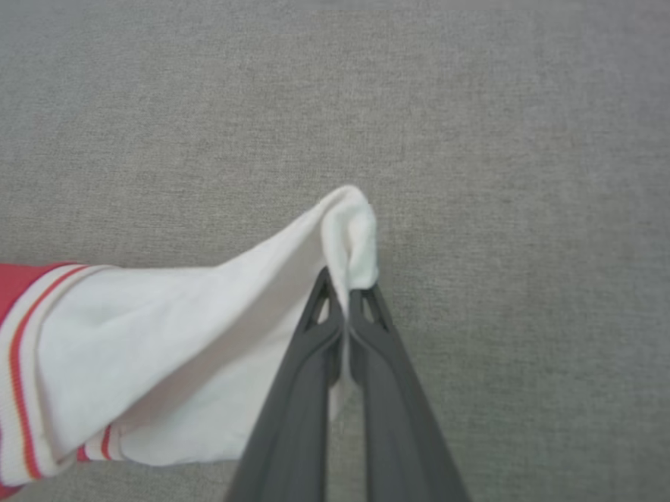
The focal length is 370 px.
What margin of depth does pixel (6, 50) have over pixel (62, 492)?
Answer: about 11.5 cm
Depth estimate for pixel (596, 495), please.
Answer: about 12.3 cm
What distance is pixel (617, 145) from the camera at?
Answer: about 16.1 cm
Guess how far pixel (314, 37) is from the lens.
Answer: about 21.5 cm
How much distance separates the camera from pixel (652, 154)?
Answer: about 15.7 cm
